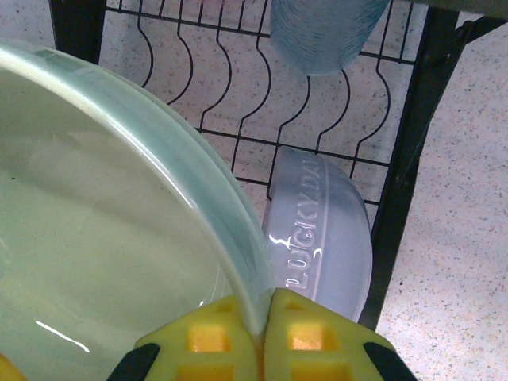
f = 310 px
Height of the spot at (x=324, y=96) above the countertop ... 0 cm
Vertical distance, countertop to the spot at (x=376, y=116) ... 0 cm
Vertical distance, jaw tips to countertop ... 21 cm
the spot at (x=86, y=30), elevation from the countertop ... 3 cm
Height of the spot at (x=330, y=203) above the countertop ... 14 cm
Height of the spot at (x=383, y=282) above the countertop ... 6 cm
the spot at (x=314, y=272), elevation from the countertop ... 15 cm
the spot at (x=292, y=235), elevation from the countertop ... 15 cm
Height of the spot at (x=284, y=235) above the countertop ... 15 cm
